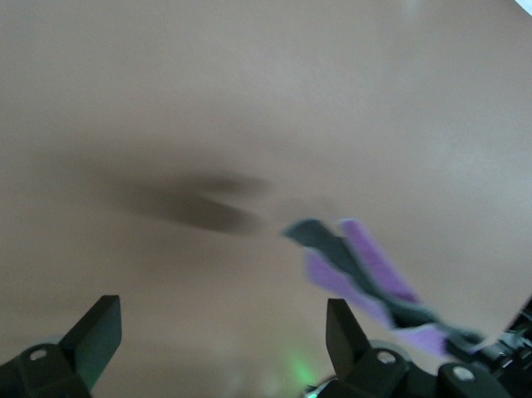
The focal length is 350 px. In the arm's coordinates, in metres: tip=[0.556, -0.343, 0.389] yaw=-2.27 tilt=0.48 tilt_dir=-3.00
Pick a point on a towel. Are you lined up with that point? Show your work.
Towel: pixel (361, 271)
Going straight down, the gripper lands at: (139, 131)
Error right in the picture ≈ 0.226 m
Error up in the picture ≈ -0.151 m
Picture right, in the arm's axes = (cos(yaw), sin(yaw)) = (cos(-2.27), sin(-2.27)) = (-0.644, -0.765)
Picture up, in the arm's axes = (-sin(yaw), cos(yaw)) = (0.765, -0.644)
Move = error right × picture right + error up × picture up = 0.226 × (-0.644, -0.765) + (-0.151) × (0.765, -0.644) = (-0.261, -0.076) m
Target = tip + move = (0.556, -0.343) + (-0.261, -0.076) = (0.295, -0.419) m
Length of the move = √((-0.261)² + (-0.076)²) = 0.272 m
Lined up (within 0.02 m)? 0.272 ≥ 0.02, so no
